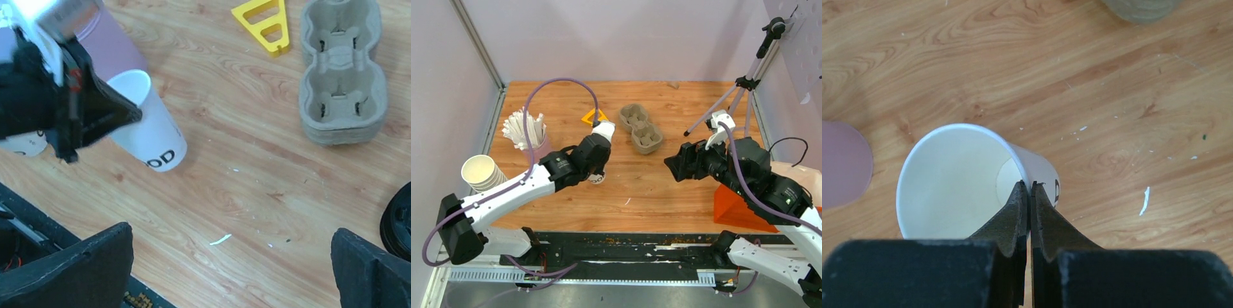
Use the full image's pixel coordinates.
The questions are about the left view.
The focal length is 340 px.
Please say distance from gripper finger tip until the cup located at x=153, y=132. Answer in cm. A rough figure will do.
28
